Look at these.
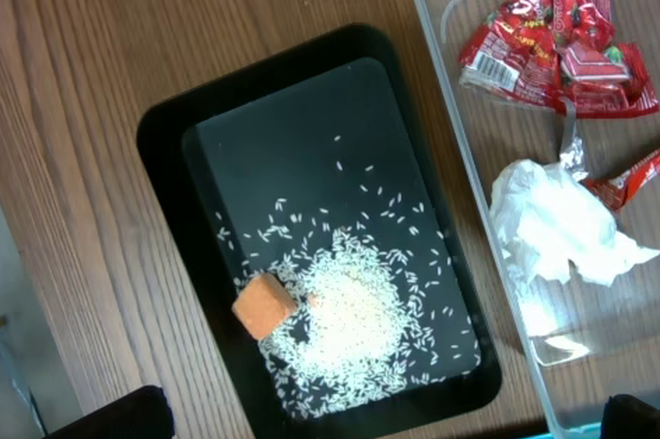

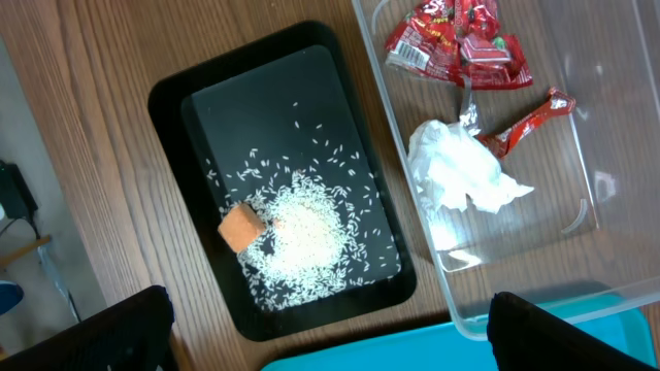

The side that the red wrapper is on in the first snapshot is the right.
